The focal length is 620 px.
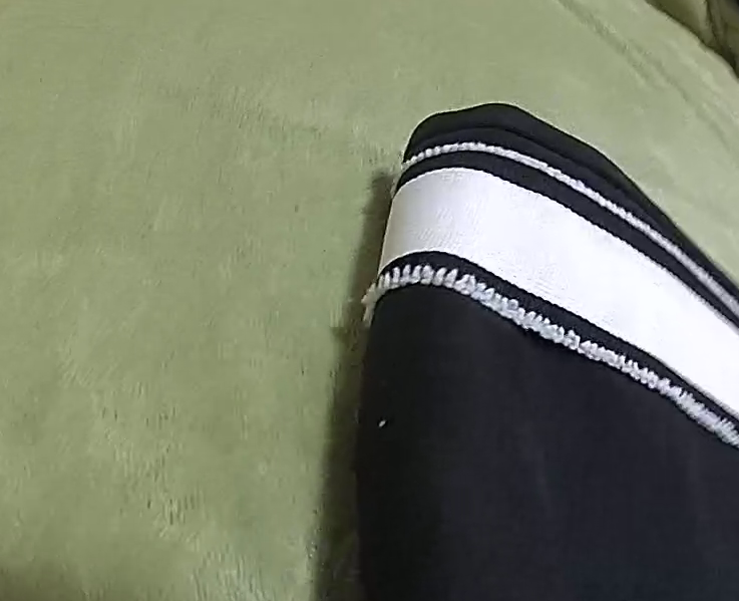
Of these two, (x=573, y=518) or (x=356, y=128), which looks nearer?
(x=573, y=518)

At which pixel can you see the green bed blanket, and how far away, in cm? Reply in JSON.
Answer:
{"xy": [18, 217], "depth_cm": 11.0}

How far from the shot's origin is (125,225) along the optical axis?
0.393 ft

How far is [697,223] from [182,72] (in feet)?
0.74

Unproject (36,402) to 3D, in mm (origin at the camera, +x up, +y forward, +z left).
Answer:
(-13, 92, 56)

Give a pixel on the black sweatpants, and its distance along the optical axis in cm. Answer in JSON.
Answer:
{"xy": [623, 488], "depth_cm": 12.8}

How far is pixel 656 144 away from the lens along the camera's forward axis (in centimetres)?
28.7

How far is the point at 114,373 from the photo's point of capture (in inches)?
3.98

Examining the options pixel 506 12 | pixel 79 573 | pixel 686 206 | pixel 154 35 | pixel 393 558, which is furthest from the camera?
pixel 506 12

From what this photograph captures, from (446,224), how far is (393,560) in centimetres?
7.5

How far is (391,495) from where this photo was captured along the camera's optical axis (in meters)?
0.11

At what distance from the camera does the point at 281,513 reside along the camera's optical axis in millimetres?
99

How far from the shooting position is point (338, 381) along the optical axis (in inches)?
4.75

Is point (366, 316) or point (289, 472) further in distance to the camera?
point (366, 316)

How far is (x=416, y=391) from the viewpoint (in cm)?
11.8

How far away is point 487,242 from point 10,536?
4.46 inches

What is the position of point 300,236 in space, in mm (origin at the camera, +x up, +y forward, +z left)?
(15, 138, 16)

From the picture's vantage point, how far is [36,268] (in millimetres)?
106
